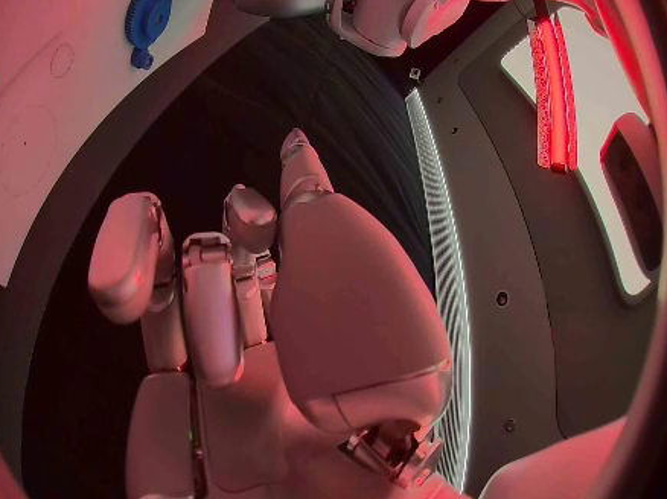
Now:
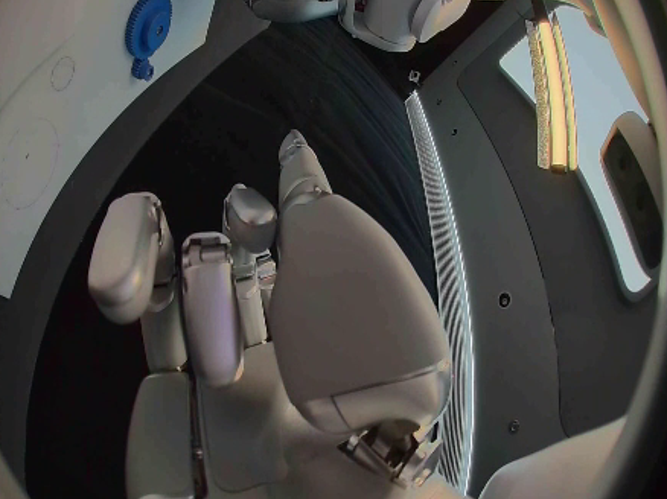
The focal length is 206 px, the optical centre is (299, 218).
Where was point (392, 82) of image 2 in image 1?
[392, 79]
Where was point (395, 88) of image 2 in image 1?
[395, 85]
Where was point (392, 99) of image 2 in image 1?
[392, 96]
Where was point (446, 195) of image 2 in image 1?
[446, 194]
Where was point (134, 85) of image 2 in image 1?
[133, 75]
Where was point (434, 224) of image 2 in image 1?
[433, 221]
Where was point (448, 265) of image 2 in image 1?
[446, 264]
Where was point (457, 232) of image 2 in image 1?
[456, 229]
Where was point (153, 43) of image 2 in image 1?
[152, 32]
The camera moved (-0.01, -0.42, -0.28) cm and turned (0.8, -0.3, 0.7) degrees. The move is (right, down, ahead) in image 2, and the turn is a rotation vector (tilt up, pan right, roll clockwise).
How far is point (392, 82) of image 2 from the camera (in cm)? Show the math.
Match in image 1: (392, 79)
Lens distortion: too large to triangulate
Depth by eye ≈ 245.4 cm
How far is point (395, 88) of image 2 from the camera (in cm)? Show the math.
Match in image 1: (395, 85)
Lens distortion: too large to triangulate
Depth by eye ≈ 247.7 cm
